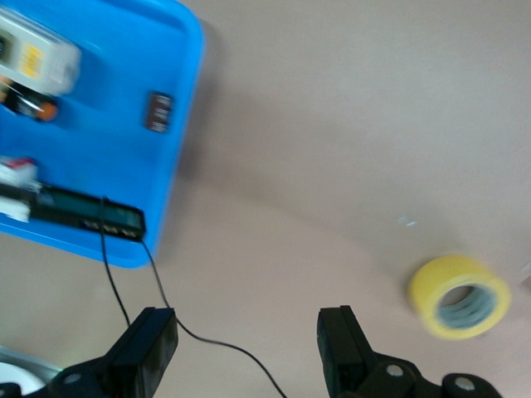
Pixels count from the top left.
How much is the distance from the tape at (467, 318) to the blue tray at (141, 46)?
Just about 554mm.

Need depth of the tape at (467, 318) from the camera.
Roughly 452mm from the viewpoint.

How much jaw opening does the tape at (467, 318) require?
Probably around 110mm.

